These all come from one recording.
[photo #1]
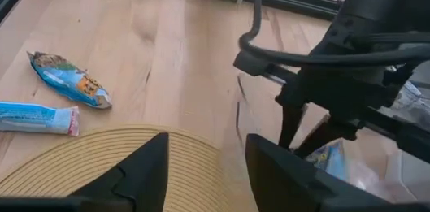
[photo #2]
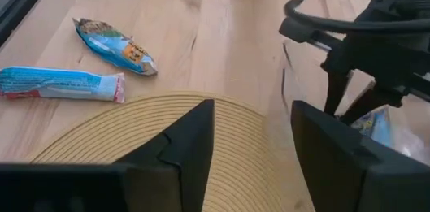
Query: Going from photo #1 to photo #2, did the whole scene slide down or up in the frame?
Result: Up
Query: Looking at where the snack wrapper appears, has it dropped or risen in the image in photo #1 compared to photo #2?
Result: Dropped
